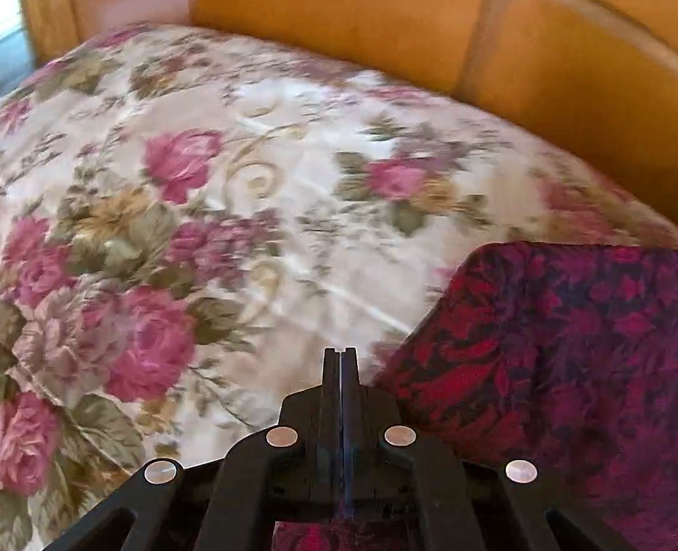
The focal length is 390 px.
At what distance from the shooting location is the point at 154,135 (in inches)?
9.52

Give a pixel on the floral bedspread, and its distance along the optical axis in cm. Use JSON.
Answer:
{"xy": [140, 236], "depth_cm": 19.5}

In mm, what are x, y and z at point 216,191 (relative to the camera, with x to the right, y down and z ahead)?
(-72, -49, 216)

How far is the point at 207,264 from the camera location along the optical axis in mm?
189

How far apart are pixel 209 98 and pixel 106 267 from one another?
163 millimetres

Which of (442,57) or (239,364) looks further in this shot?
(442,57)

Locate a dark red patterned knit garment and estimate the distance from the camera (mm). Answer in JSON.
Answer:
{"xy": [622, 367], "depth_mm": 161}

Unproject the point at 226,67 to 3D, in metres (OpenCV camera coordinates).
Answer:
(-0.100, -0.185, 0.300)

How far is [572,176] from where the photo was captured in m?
0.262

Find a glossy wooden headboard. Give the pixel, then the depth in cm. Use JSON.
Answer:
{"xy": [559, 35], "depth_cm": 25.7}

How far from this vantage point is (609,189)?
265 millimetres

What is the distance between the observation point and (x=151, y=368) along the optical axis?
0.156 m

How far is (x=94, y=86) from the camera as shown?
276 millimetres

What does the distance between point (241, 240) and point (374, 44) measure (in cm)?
29.4

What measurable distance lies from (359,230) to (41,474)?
205 mm

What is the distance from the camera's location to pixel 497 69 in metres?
0.316

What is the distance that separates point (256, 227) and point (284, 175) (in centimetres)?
4.3

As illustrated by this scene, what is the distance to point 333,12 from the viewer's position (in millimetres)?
351

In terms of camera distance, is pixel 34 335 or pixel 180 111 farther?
pixel 180 111
